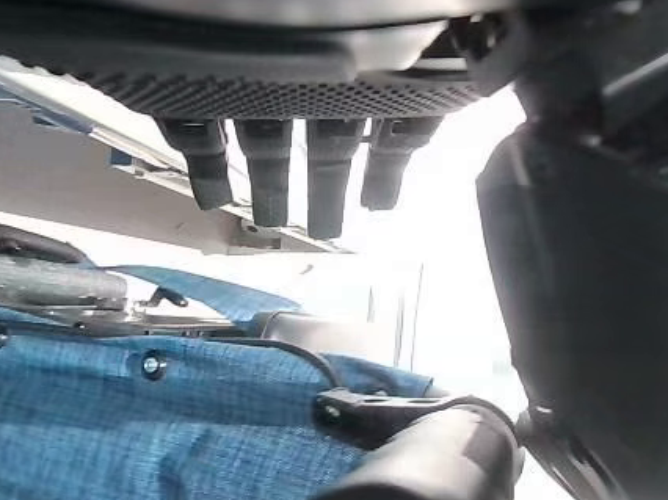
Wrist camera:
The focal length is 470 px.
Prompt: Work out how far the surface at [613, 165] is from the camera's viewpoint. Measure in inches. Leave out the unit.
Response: 2.5

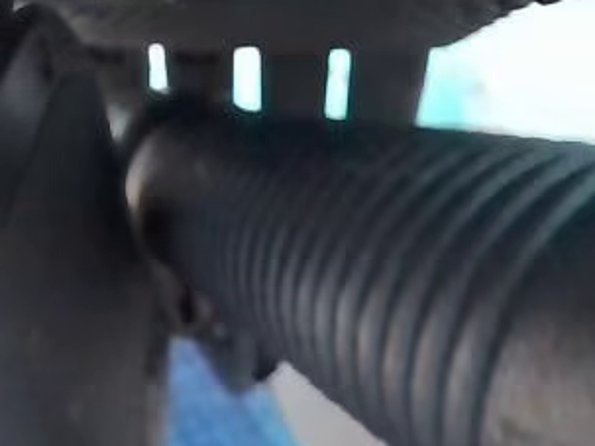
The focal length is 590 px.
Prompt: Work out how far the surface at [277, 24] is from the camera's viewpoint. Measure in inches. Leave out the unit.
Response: 2.7

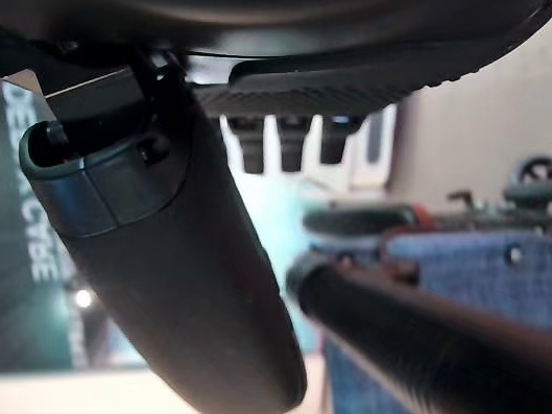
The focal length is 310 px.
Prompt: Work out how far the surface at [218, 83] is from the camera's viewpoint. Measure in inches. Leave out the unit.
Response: 2.6

